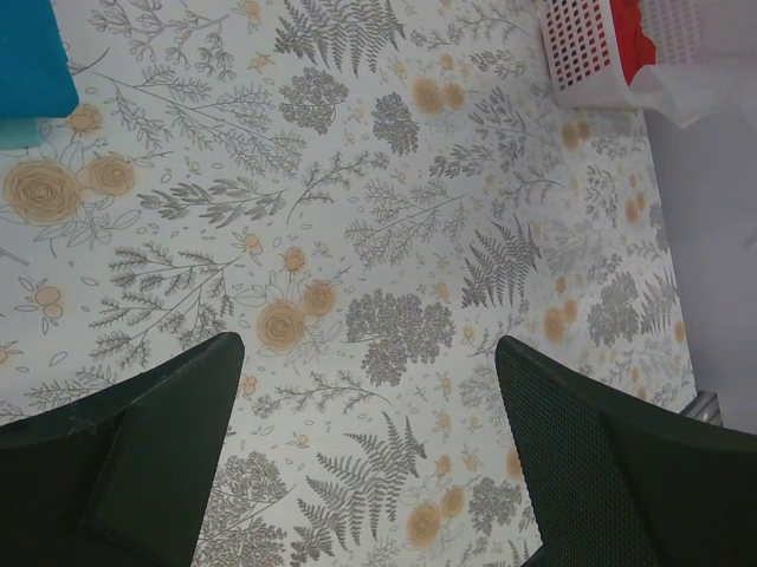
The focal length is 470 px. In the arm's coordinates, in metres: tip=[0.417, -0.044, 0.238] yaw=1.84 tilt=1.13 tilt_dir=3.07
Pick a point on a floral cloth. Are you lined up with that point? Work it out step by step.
Floral cloth: at (350, 183)
Going straight down, the gripper lands at: (187, 348)
Error right in the picture ≈ 0.131 m
Error up in the picture ≈ 0.149 m
Picture right, in the arm's axes = (cos(yaw), sin(yaw)) = (cos(1.84), sin(1.84)) = (-0.266, 0.964)
Picture up, in the arm's axes = (-sin(yaw), cos(yaw)) = (-0.964, -0.266)
Move = error right · picture right + error up · picture up = 0.131 · (-0.266, 0.964) + 0.149 · (-0.964, -0.266) = (-0.178, 0.087) m
Target = tip + move = (0.417, -0.044) + (-0.178, 0.087) = (0.239, 0.043) m
Distance to move = √((-0.178)² + 0.087²) = 0.198 m
Lined up (within 0.02 m)? 0.198 ≥ 0.02, so no
